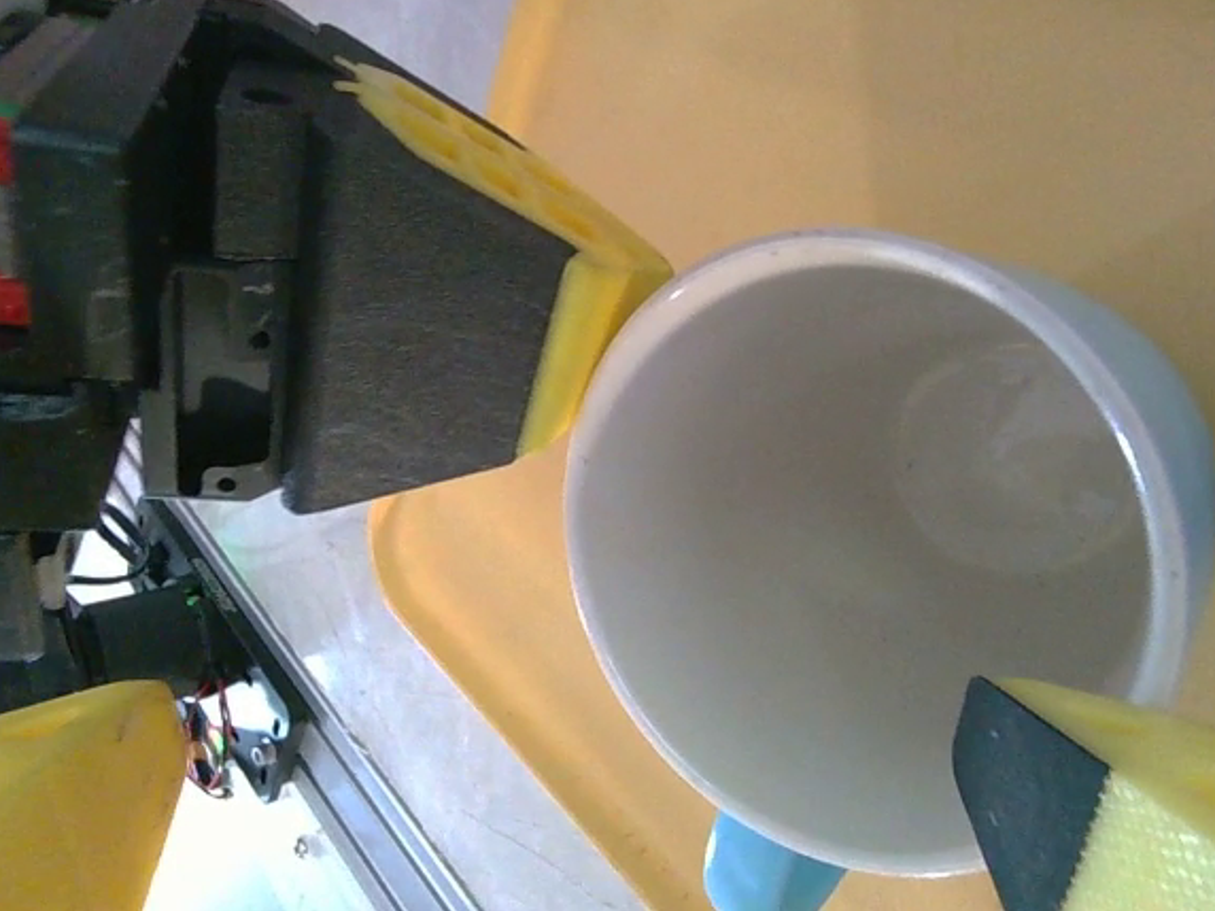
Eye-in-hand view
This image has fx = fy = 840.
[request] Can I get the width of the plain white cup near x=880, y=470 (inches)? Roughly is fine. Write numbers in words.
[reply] Three inches
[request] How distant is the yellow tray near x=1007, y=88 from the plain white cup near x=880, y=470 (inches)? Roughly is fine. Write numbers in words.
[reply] Three inches
